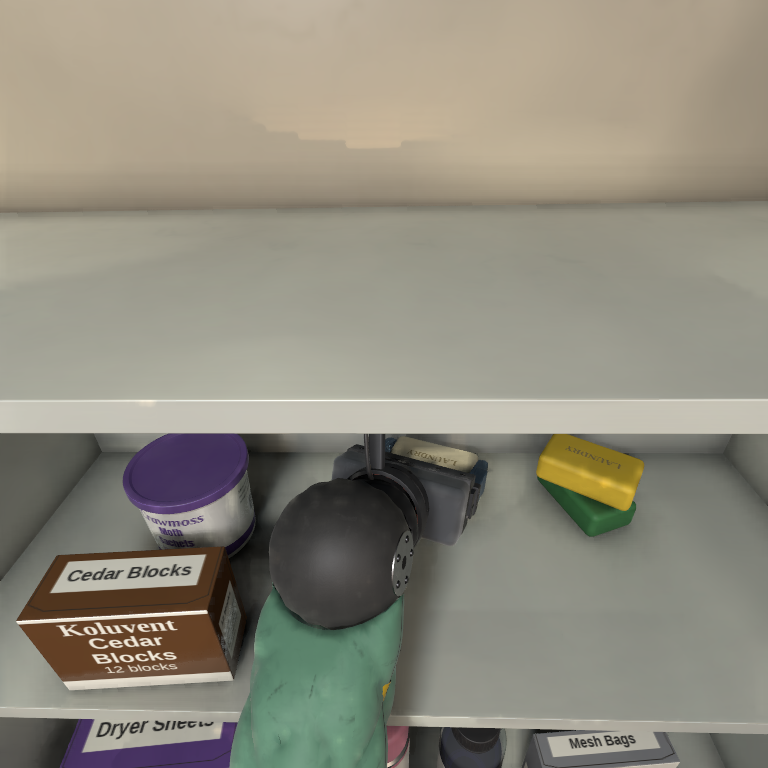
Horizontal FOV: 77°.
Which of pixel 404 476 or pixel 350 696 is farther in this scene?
pixel 404 476

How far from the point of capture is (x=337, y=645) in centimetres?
25.9

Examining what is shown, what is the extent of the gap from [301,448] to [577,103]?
430 millimetres

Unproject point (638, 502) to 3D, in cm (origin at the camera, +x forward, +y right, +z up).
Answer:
(48.9, 26.1, -12.1)

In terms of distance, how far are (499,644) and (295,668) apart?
18.6cm

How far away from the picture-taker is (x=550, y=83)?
14.41 inches

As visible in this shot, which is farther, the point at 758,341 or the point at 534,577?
the point at 534,577

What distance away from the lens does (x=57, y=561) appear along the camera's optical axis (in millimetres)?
337

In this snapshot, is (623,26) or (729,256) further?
(623,26)

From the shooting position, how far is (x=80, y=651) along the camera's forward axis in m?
0.322

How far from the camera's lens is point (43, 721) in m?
0.479

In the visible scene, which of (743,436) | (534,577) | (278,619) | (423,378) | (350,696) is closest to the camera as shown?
(423,378)

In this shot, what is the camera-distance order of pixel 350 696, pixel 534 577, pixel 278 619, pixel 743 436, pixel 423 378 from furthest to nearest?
pixel 743 436
pixel 534 577
pixel 278 619
pixel 350 696
pixel 423 378

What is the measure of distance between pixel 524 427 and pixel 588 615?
298 mm

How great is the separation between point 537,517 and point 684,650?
152 millimetres

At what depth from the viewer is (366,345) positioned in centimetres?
20.5

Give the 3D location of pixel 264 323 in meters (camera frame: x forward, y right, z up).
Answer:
(0.225, -0.056, 0.029)

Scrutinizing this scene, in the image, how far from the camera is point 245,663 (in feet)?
1.191

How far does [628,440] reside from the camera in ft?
1.779

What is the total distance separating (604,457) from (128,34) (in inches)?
20.93

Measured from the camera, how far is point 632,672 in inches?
13.85

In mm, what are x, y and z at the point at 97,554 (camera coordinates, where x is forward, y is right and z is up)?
(341, -205, -122)

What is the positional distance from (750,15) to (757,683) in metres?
0.479
